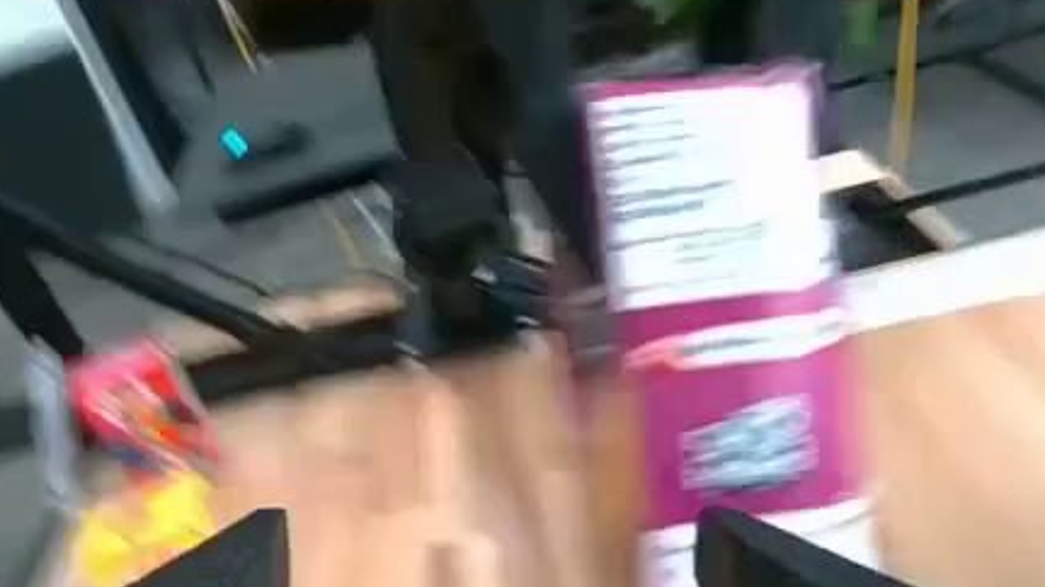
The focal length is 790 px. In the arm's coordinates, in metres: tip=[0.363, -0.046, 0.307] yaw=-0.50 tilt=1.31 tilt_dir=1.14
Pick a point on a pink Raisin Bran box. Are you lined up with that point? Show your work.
Pink Raisin Bran box: at (716, 234)
Going straight down, the gripper lands: below the image
Error right in the image ≈ 0.045 m
Error up in the image ≈ 0.053 m
Image right, in the arm's axes = (cos(yaw), sin(yaw)) = (cos(-0.50), sin(-0.50)) = (0.878, -0.479)
Image up, in the arm's axes = (-sin(yaw), cos(yaw)) = (0.479, 0.878)
Move = error right × image right + error up × image up = 0.045 × (0.878, -0.479) + 0.053 × (0.479, 0.878) = (0.065, 0.025) m
Target = tip + move = (0.363, -0.046) + (0.065, 0.025) = (0.428, -0.021) m
Length of the move = √(0.065² + 0.025²) = 0.070 m
Lined up (within 0.02 m)? 0.070 ≥ 0.02, so no
